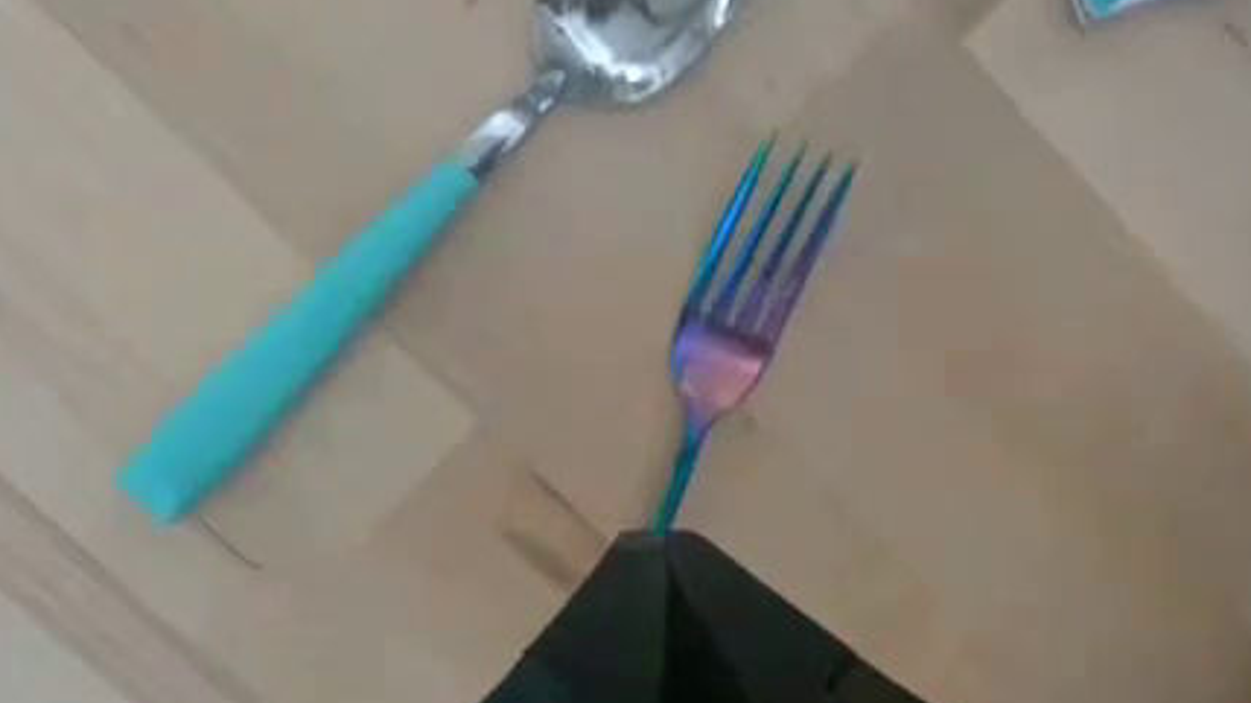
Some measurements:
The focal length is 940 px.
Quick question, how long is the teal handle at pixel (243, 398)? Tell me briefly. My estimate is 0.109 metres.
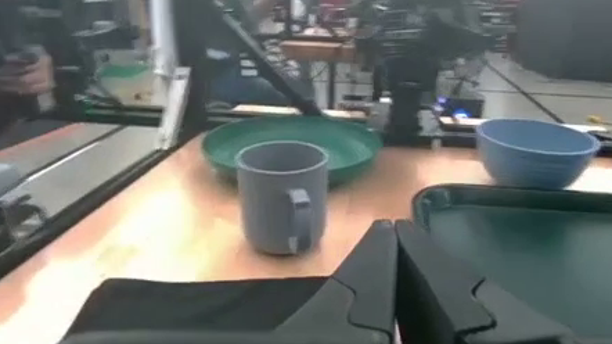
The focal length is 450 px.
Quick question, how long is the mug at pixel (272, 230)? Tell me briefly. My estimate is 0.116 metres.
